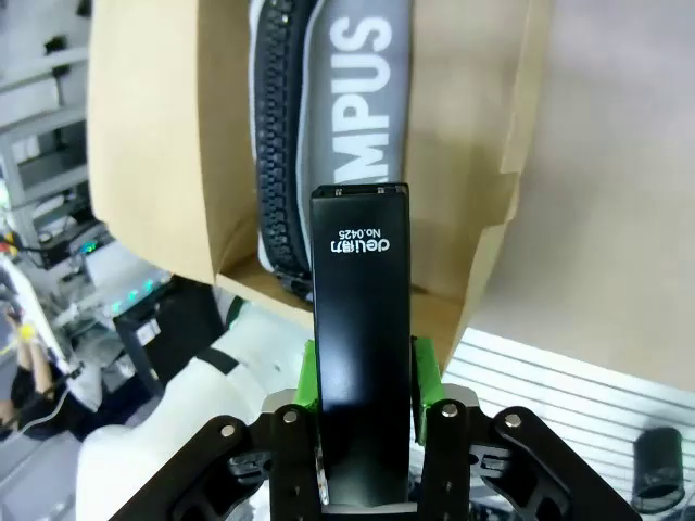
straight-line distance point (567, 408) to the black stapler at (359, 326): 49.1 cm
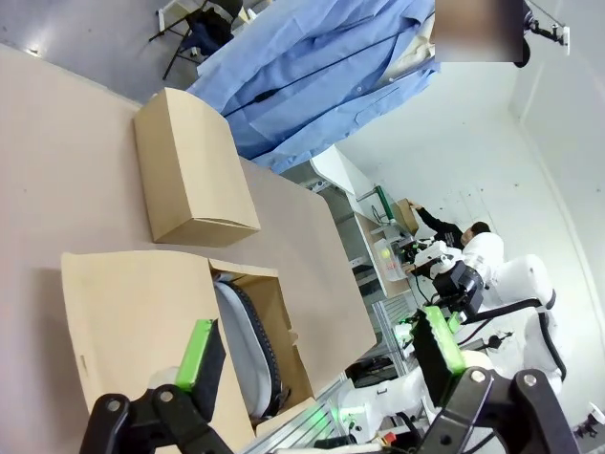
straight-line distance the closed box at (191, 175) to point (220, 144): 13.1 cm
